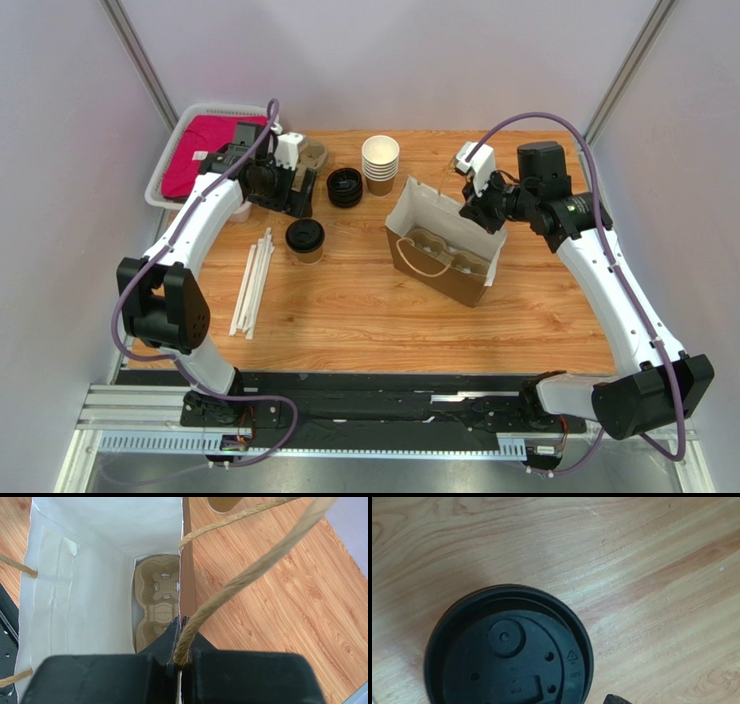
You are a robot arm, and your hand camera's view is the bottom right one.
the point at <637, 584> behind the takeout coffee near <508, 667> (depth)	128 mm
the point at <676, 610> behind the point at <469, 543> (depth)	53 mm
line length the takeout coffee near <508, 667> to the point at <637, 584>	158 mm
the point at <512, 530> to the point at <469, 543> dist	31 mm
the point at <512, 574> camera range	304 mm
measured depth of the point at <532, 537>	305 mm
